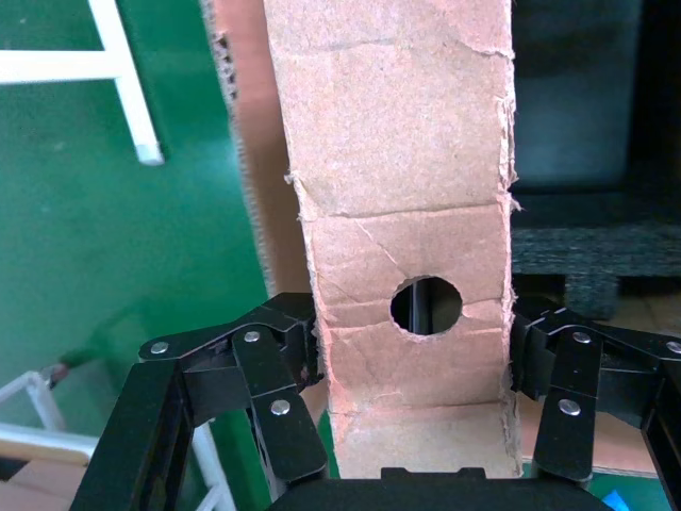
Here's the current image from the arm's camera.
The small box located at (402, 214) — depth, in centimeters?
11.5
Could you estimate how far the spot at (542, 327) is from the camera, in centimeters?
12.4
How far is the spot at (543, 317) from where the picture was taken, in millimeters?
129
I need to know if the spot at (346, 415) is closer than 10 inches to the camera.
Yes
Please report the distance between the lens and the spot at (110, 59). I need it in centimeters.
114.1
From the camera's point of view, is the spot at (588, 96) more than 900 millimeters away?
No
